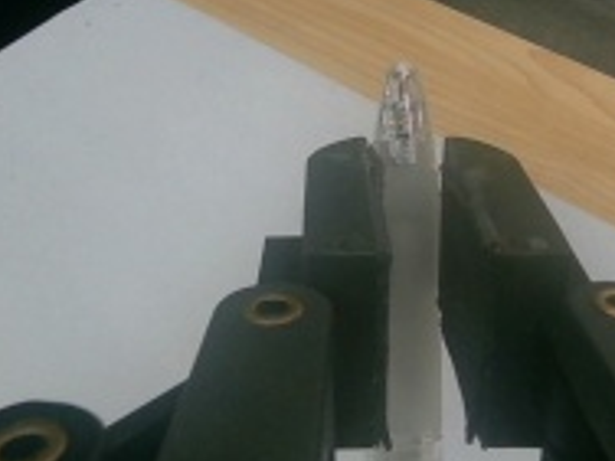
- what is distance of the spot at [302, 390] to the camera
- 6.3 cm
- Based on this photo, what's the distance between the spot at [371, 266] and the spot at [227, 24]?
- 32.3 cm
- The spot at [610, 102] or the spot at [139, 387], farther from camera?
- the spot at [610, 102]
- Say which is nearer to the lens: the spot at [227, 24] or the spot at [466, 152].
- the spot at [466, 152]
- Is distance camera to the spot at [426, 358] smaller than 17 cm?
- yes
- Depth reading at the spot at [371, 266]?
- 7.9 cm
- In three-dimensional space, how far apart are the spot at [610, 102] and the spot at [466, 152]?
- 28.2 cm
